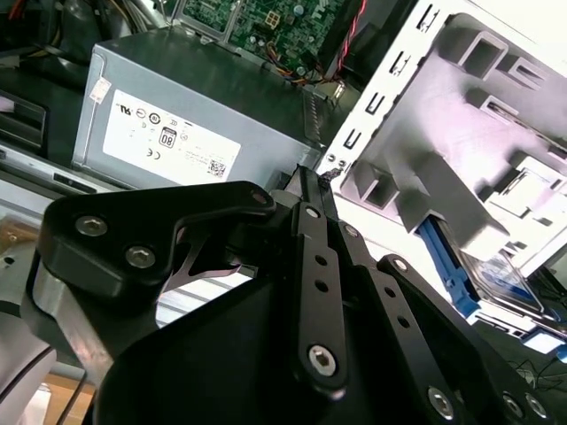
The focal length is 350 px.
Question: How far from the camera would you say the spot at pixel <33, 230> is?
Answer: 44.8 centimeters.

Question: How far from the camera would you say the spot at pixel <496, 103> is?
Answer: 31.7 centimeters.

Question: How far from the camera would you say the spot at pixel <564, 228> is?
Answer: 42.2 centimeters.

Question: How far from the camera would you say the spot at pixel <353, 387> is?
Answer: 6.9 centimeters.

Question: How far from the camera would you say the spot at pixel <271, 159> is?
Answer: 21.5 centimeters.

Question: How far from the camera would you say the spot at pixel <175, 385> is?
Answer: 5.5 centimeters.

